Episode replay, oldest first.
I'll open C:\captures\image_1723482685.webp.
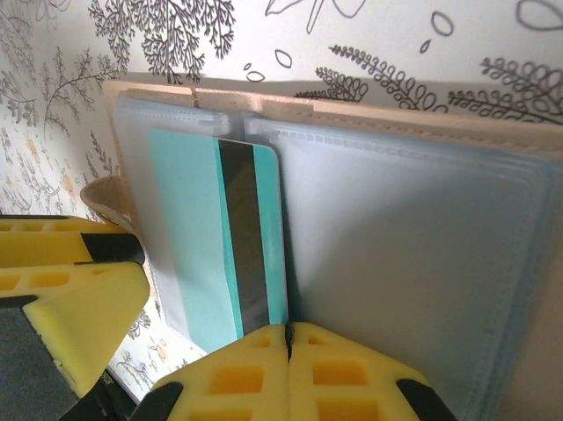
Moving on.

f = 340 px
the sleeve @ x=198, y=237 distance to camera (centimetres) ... 10.9
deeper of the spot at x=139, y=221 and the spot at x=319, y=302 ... spot at x=139, y=221
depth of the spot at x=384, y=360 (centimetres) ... 7.0
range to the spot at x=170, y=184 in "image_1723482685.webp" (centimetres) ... 11.0
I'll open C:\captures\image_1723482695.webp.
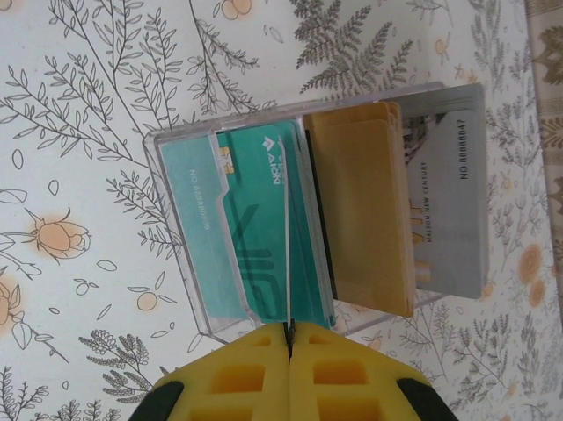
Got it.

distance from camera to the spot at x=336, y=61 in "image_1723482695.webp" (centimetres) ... 19.1
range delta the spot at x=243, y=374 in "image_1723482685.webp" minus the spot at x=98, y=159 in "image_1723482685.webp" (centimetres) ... -9.9
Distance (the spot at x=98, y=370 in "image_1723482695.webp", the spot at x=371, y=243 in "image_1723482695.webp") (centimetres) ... 13.8
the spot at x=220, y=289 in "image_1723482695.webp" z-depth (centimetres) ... 15.6
